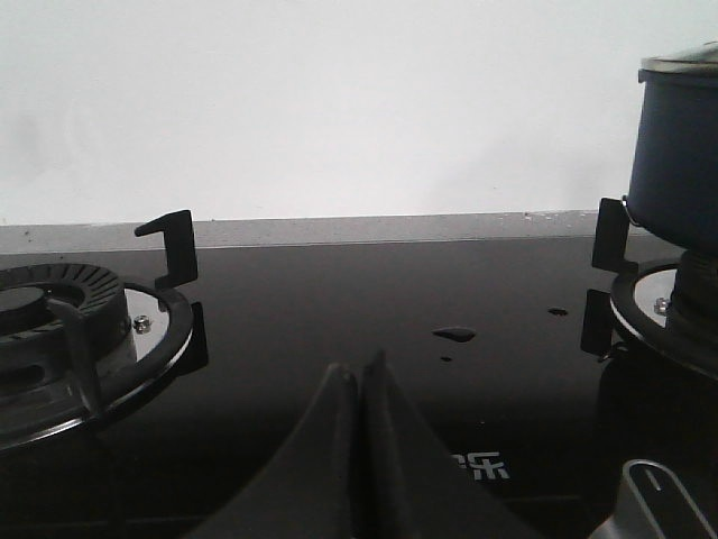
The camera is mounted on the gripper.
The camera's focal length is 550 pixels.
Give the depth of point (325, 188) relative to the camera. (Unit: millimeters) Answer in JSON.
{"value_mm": 556}
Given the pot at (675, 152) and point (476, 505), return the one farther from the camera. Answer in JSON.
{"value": "pot at (675, 152)"}
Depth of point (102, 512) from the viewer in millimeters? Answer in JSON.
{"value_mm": 208}
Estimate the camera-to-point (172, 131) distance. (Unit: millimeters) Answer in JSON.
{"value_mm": 526}
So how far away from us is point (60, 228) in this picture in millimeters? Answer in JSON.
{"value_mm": 541}
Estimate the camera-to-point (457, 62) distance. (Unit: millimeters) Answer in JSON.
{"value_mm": 523}
